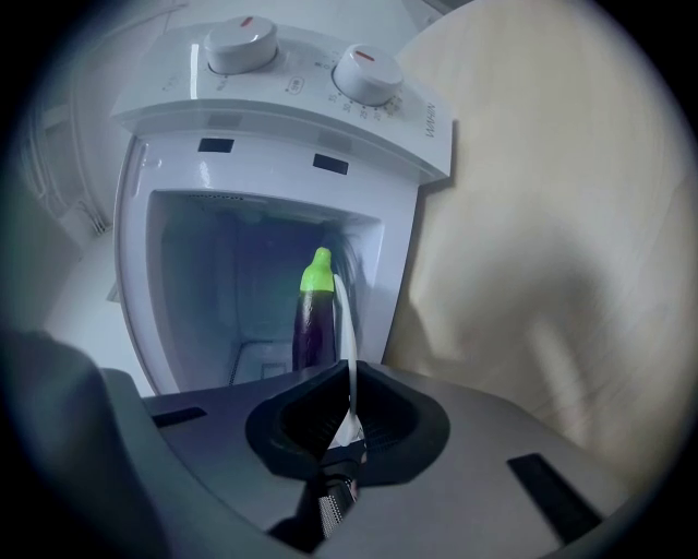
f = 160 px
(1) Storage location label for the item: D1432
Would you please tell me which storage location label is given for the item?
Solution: D1432
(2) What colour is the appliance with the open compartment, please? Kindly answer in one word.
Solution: White
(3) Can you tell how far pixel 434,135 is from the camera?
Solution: Around 93mm.
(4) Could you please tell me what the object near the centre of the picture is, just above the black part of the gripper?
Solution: It is an eggplant with a bright green top.
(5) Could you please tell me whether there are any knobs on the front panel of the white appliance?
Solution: Yes, there are.
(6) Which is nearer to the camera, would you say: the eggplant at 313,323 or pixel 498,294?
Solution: Pixel 498,294 is closer.
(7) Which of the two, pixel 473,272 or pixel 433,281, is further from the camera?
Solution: I think pixel 433,281.
